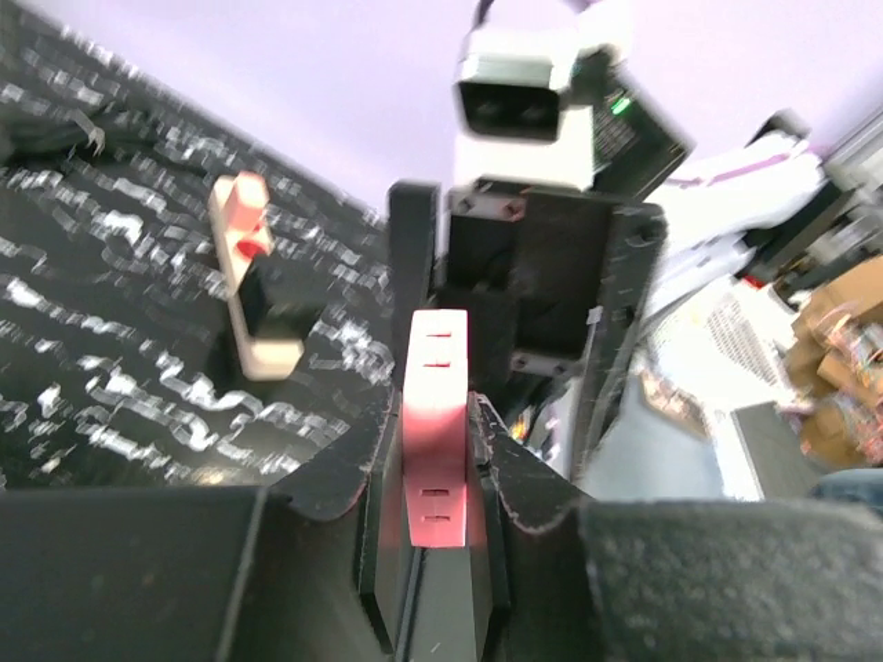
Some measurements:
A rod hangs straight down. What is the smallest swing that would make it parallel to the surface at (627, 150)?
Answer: 15°
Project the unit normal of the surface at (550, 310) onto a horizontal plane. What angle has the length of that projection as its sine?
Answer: 78°
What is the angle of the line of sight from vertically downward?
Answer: 52°
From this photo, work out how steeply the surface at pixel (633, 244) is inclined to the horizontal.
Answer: 66°
